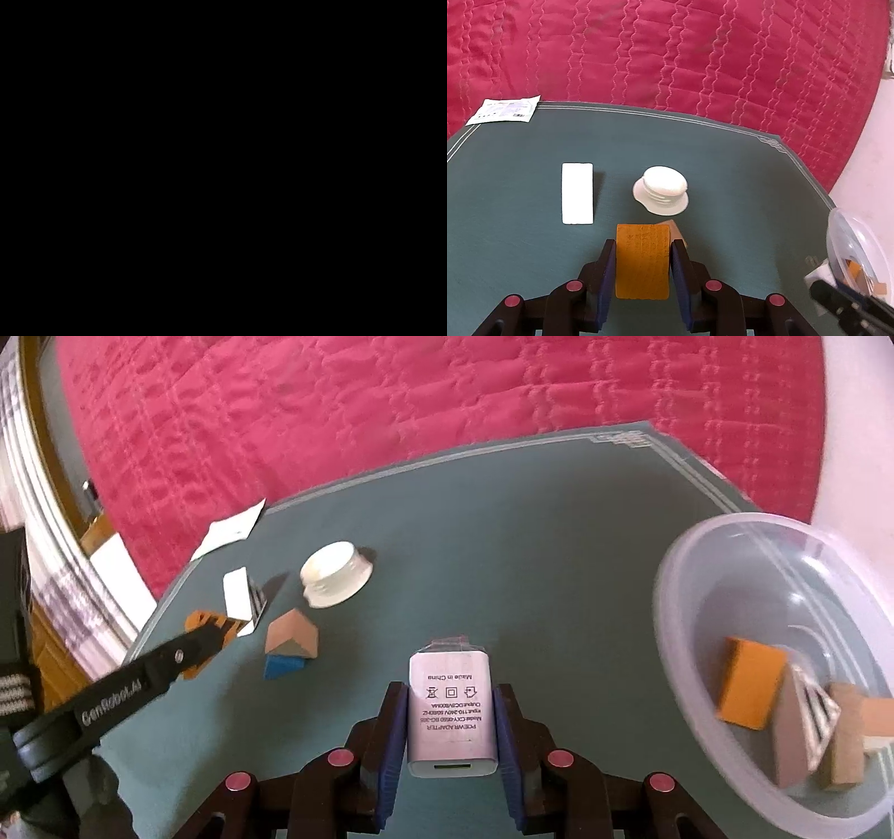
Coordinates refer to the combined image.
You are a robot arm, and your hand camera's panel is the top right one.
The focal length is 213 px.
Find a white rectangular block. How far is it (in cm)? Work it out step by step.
Location: (577, 192)
Endpoints: (577, 163), (577, 224)
Size in pixels = 224 - 163 = 61 px
Physical size ≈ 6.0 cm
Distance from the camera = focal length × physical size / size in pixels = 213 × 6.0 / 61 = 21.0 cm
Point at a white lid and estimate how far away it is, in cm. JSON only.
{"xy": [661, 188], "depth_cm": 23.0}
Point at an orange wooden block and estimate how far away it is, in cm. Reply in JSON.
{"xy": [642, 259], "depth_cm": 11.2}
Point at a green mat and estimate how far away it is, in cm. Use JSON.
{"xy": [488, 257], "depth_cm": 15.0}
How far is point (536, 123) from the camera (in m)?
0.334
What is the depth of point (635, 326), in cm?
14.0
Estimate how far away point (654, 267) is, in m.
0.111
